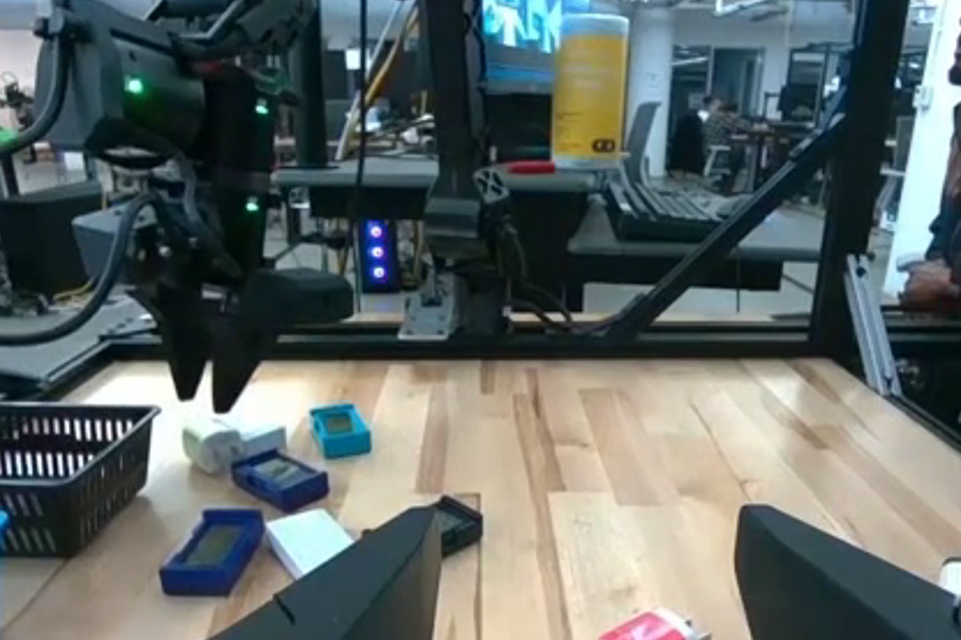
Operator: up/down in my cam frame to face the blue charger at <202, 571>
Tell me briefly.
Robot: Down from the camera's view.
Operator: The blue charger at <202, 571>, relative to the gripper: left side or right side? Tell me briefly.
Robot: My answer: left.
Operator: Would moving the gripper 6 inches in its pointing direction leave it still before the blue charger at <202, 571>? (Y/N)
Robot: Y
